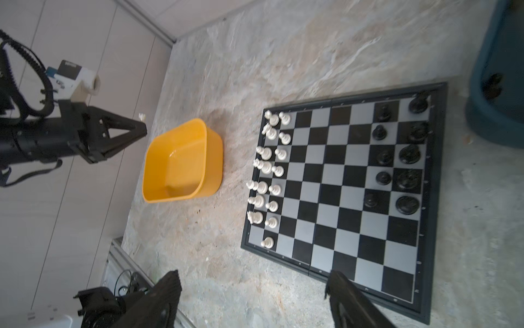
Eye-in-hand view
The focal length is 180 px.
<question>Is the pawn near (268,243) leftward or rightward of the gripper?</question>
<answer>Right</answer>
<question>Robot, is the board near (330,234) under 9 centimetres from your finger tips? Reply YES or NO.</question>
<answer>NO</answer>
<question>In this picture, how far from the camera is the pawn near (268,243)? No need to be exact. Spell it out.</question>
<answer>Thirty centimetres</answer>
